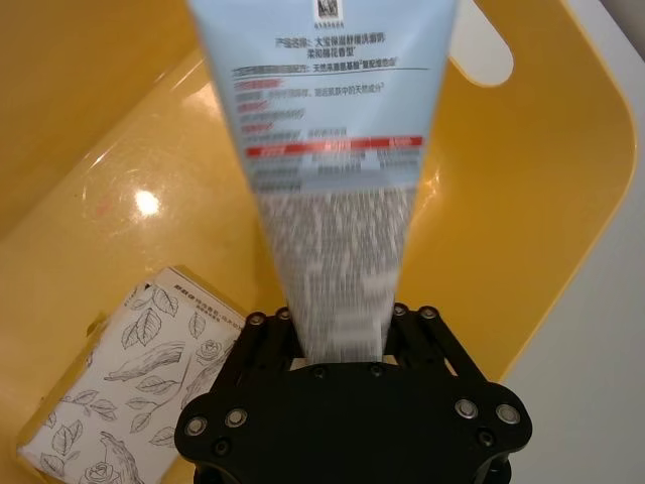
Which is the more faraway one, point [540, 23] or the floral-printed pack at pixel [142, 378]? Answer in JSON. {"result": "floral-printed pack at pixel [142, 378]"}
